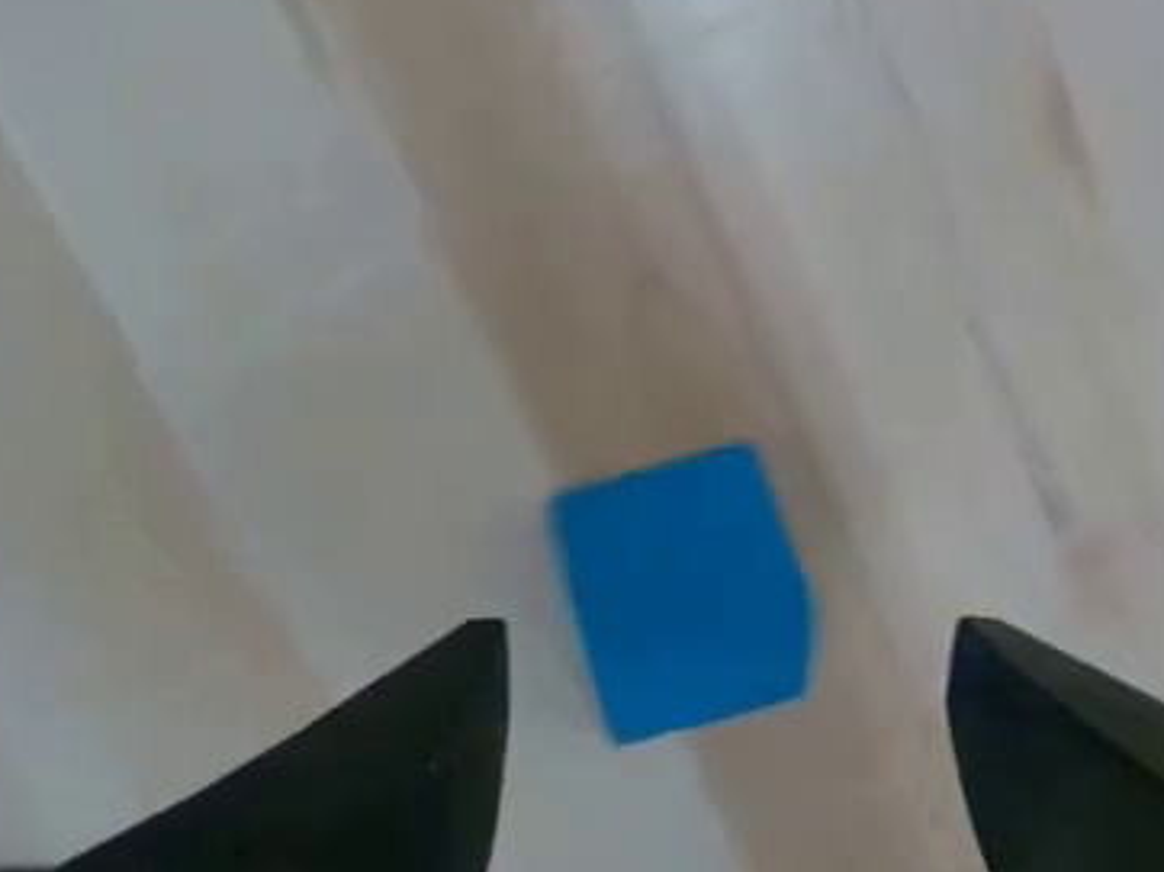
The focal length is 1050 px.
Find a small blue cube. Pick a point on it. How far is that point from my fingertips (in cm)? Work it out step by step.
Where the fingertips would meet: at (734, 668), depth ≈ 10.9 cm
Small blue cube: at (686, 587), depth ≈ 14.5 cm
Forward = object depth − fingertip depth = 14.5 − 10.9 = 3.6 cm
Right of the fingertips ≈ -0.3 cm
Down from the fingertips ≈ -0.5 cm
Distance = √(forward² + right² + down²) = √(3.6² + (-0.3)² + (-0.5)²) = 3.6 cm
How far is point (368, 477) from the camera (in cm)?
14.8
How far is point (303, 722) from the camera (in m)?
0.15
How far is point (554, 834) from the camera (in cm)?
16.2
